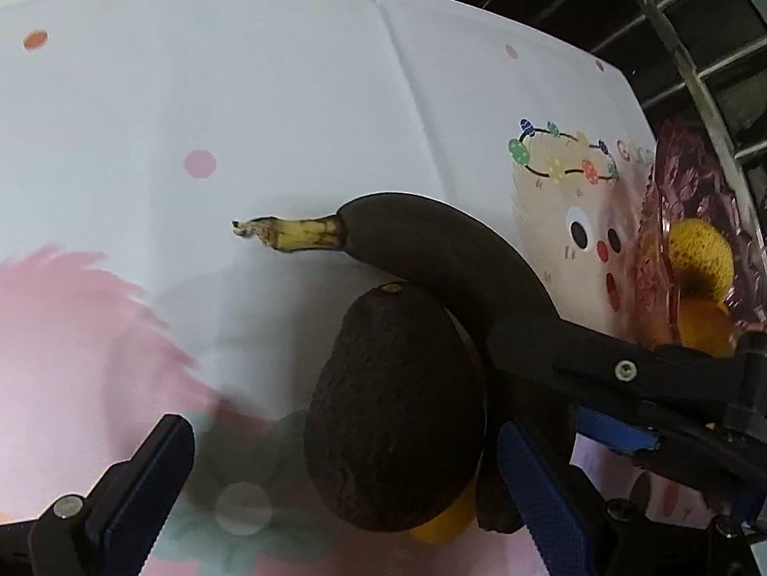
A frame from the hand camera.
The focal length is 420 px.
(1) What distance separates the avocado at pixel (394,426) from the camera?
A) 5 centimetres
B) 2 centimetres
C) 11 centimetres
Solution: C
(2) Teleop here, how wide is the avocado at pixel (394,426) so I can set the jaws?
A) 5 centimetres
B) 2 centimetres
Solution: A
